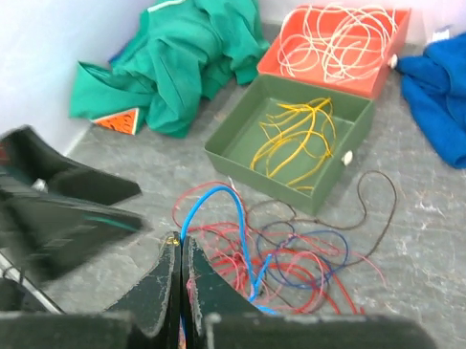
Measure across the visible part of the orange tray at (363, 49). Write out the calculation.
Actual size ≈ 19.9 cm
Edges: (282, 29), (392, 54)
Size in the image = √((392 − 282)² + (54 − 29)²) = 113 px
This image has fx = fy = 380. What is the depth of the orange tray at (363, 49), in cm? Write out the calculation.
Distance from the camera = focal length × actual size / size in the image = 380 × 19.9 / 113 = 66.9 cm
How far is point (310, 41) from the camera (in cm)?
69.4
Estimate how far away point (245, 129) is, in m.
0.662
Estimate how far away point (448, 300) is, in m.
0.433
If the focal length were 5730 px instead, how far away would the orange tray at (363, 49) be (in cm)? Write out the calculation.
Distance from the camera = focal length × actual size / size in the image = 5730 × 19.9 / 113 = 1009.1 cm
